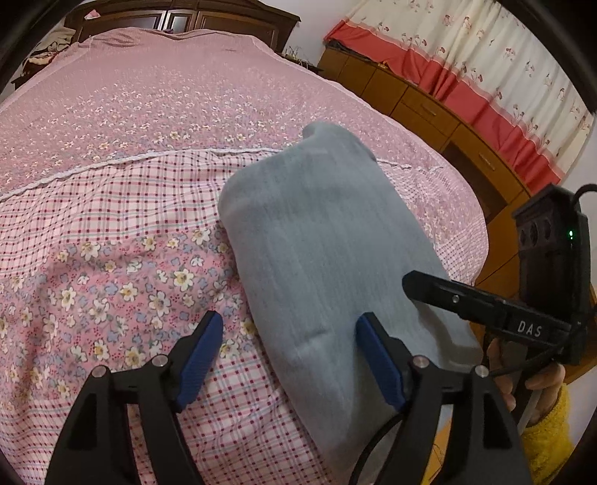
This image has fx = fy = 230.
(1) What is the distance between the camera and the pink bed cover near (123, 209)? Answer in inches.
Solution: 4.8 in.
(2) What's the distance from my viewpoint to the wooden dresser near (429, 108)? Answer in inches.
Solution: 45.1 in.
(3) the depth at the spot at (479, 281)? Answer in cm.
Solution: 105.2 cm.
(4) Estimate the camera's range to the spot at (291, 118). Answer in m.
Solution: 0.308 m.
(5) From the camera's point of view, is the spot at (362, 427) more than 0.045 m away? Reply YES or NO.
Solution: YES.
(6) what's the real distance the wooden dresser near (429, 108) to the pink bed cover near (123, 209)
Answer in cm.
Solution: 182.7 cm.
